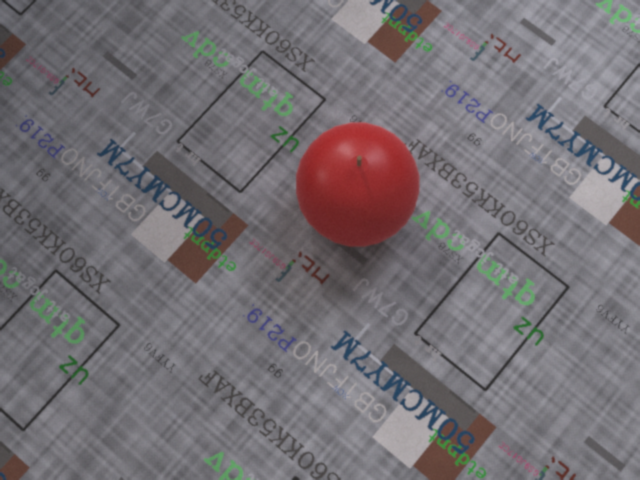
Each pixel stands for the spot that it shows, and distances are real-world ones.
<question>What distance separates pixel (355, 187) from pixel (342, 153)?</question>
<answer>2.1 centimeters</answer>
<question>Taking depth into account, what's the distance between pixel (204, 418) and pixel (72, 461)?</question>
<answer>7.8 centimeters</answer>
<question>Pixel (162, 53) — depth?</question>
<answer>70.5 centimeters</answer>
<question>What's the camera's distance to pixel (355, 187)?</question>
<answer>60.9 centimeters</answer>
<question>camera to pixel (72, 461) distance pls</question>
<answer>63.1 centimeters</answer>
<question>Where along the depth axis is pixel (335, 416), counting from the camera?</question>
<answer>63.7 centimeters</answer>
